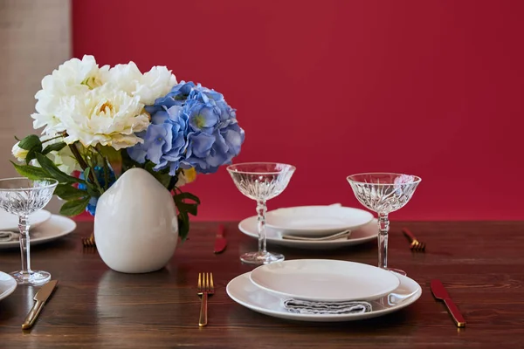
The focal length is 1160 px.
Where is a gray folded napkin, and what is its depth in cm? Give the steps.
Location: (327, 307)
Edge pixels: (284, 306), (371, 308)
Size in the image = √((371 − 284)² + (308 − 306)²) = 87 px
Real size ≈ 11.8 cm
Distance from the camera = focal length × real size / size in the image = 1160 × 11.8 / 87 = 157.3 cm
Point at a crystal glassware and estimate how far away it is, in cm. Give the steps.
Location: (383, 201)
Edge pixels: (382, 173), (387, 269)
Size in the image = √((387 − 382)² + (269 − 173)²) = 96 px
Real size ≈ 14.8 cm
Distance from the camera = focal length × real size / size in the image = 1160 × 14.8 / 96 = 178.8 cm
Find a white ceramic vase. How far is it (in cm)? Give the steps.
Location: (136, 224)
Edge pixels: (135, 272), (137, 168)
Size in the image = √((137 − 135)² + (272 − 168)²) = 104 px
Real size ≈ 16.2 cm
Distance from the camera = focal length × real size / size in the image = 1160 × 16.2 / 104 = 180.7 cm
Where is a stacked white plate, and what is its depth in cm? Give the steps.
Location: (322, 289)
Edge pixels: (228, 287), (420, 289)
Size in the image = √((420 − 228)² + (289 − 287)²) = 192 px
Real size ≈ 27.6 cm
Distance from the camera = focal length × real size / size in the image = 1160 × 27.6 / 192 = 166.8 cm
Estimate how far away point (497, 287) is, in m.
1.722
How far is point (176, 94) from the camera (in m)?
1.821
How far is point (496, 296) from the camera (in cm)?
167.7
